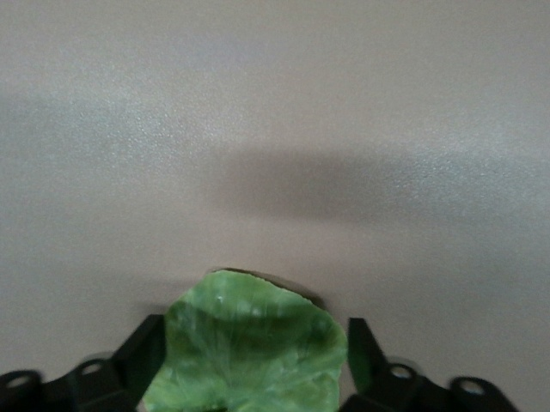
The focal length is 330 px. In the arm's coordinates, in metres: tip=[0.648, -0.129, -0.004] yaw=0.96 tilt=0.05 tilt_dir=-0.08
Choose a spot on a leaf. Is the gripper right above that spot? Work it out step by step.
Leaf: pixel (249, 351)
Where the gripper would land: (256, 335)
Error right in the image ≈ -0.002 m
Error up in the image ≈ 0.000 m
Image right, in the arm's axes = (cos(yaw), sin(yaw)) = (cos(0.96), sin(0.96)) = (0.574, 0.819)
Image up, in the arm's axes = (-sin(yaw), cos(yaw)) = (-0.819, 0.574)
Move = error right × image right + error up × image up = -0.002 × (0.574, 0.819) + 0.000 × (-0.819, 0.574) = (-0.001, -0.002) m
Target = tip + move = (0.648, -0.129) + (-0.001, -0.002) = (0.647, -0.131) m
Distance to move = √((-0.001)² + (-0.002)²) = 0.002 m
Lined up (within 0.02 m)? 0.002 < 0.02, so yes
